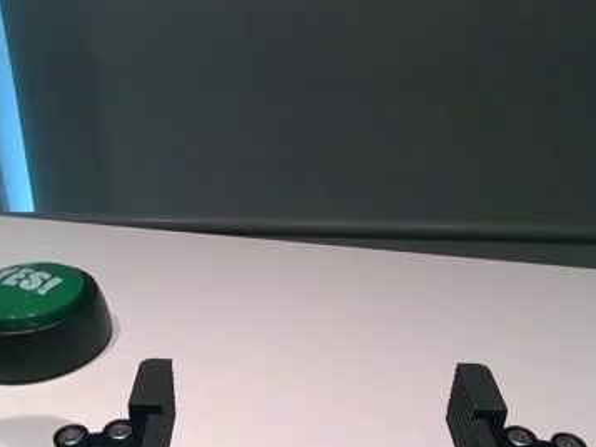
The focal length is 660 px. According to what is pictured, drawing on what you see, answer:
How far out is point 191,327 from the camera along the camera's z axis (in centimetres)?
39.0

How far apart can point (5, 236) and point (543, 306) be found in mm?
394

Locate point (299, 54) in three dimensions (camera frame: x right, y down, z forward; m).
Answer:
(0.001, -0.222, 0.904)

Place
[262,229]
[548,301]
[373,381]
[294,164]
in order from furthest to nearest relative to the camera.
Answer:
[294,164] → [262,229] → [548,301] → [373,381]

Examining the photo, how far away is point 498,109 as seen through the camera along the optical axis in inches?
35.20

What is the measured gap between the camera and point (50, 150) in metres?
1.014

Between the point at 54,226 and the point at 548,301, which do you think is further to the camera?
the point at 54,226

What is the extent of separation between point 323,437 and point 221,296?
0.478 ft

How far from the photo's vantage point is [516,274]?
1.495 ft

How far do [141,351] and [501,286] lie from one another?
9.39 inches

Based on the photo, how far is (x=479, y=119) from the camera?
902mm

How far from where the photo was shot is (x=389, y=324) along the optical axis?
39.7 cm

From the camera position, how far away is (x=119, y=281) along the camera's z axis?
44.1cm

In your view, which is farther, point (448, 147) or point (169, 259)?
point (448, 147)

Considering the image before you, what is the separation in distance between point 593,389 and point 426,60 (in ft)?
2.022

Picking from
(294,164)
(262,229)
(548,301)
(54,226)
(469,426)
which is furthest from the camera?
(294,164)

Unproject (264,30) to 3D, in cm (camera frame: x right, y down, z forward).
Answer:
(-4.5, -25.1, 89.8)

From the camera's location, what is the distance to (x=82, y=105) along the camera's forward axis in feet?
3.198

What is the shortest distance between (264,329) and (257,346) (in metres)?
0.018

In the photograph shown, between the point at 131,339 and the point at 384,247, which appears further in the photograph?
the point at 384,247

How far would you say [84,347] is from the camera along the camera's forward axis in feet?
1.156

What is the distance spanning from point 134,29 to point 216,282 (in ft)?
1.937

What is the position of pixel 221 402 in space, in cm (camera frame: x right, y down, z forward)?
(-3.9, 9.1, 32.6)
